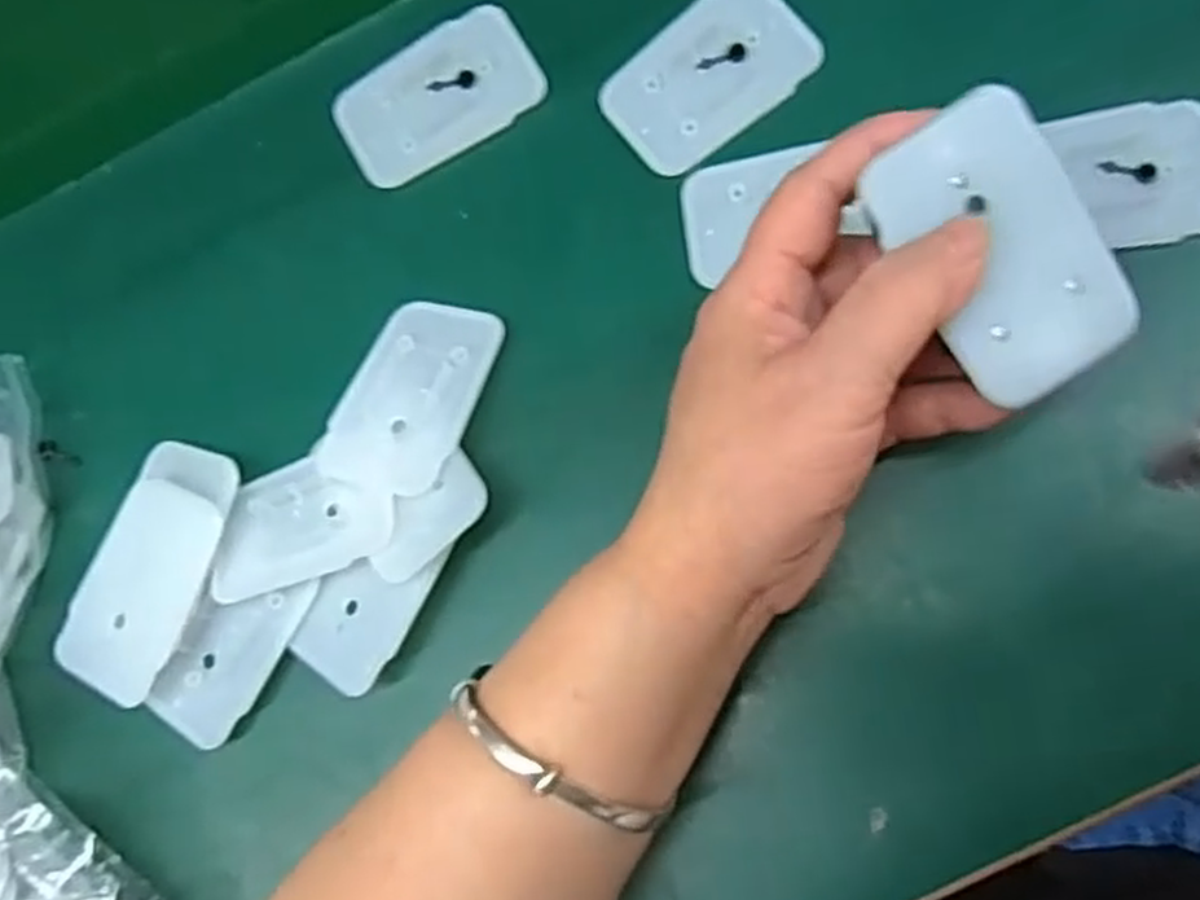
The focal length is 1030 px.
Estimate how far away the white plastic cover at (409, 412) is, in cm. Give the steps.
Endpoints: (455, 306), (366, 490)
Real size ≈ 6.7 cm
Size in pixels = sqrt((455 - 366)^2 + (490 - 306)^2) = 204 px
Depth = focal length * real size / size in pixels = 1030 * 6.7 / 204 = 33.8 cm
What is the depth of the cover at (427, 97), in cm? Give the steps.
Endpoints: (350, 153), (528, 45)
Real size ≈ 7.3 cm
Size in pixels = sqrt((528 - 350)^2 + (153 - 45)^2) = 208 px
Depth = focal length * real size / size in pixels = 1030 * 7.3 / 208 = 36.1 cm
